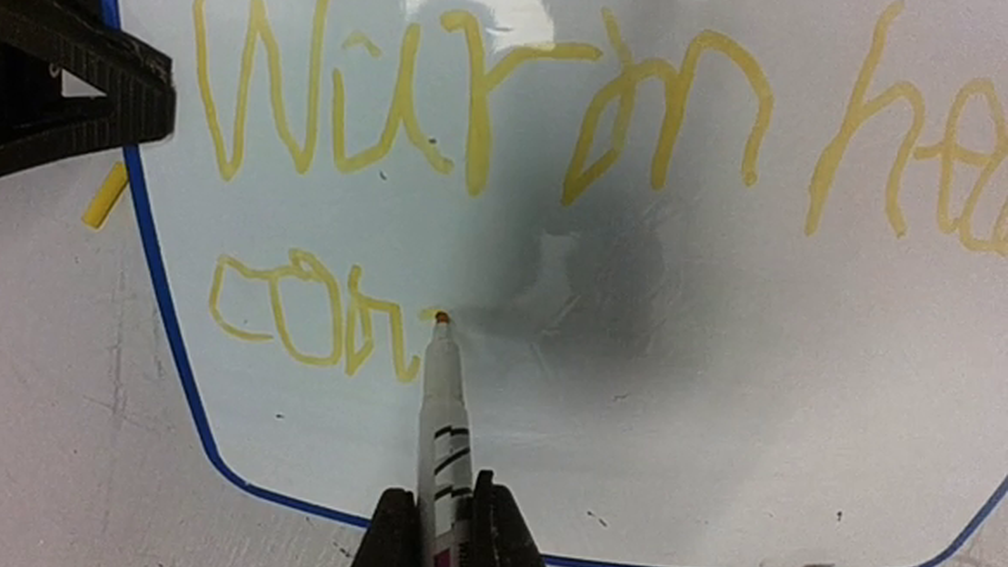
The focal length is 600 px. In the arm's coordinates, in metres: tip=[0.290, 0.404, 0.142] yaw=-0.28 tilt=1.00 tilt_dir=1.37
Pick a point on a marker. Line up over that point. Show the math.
Marker: pixel (445, 472)
Going straight down, the gripper lands at: (493, 519)
Error right in the picture: about -0.002 m
Error up in the picture: about 0.007 m
Picture right, in the arm's axes = (cos(yaw), sin(yaw)) = (cos(-0.28), sin(-0.28)) = (0.961, -0.276)
Picture up, in the arm's axes = (-sin(yaw), cos(yaw)) = (0.276, 0.961)
Move = error right * picture right + error up * picture up = -0.002 * (0.961, -0.276) + 0.007 * (0.276, 0.961) = (0.000, 0.007) m
Target = tip + move = (0.290, 0.404) + (0.000, 0.007) = (0.290, 0.411) m
Length of the move = sqrt(0.000^2 + 0.007^2) = 0.007 m
Lined up before moving (within 0.02 m)? 0.007 < 0.02, so yes
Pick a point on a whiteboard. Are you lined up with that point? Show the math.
Whiteboard: pixel (664, 125)
Going straight down, the gripper lands at: (493, 519)
Error right in the picture: about 0.045 m
Error up in the picture: about 0.069 m
Picture right, in the arm's axes = (cos(yaw), sin(yaw)) = (cos(-0.28), sin(-0.28)) = (0.961, -0.276)
Picture up, in the arm's axes = (-sin(yaw), cos(yaw)) = (0.276, 0.961)
Move = error right * picture right + error up * picture up = 0.045 * (0.961, -0.276) + 0.069 * (0.276, 0.961) = (0.062, 0.054) m
Target = tip + move = (0.290, 0.404) + (0.062, 0.054) = (0.352, 0.458) m
Length of the move = sqrt(0.062^2 + 0.054^2) = 0.082 m
Lined up (within 0.02 m)? 0.082 >= 0.02, so no
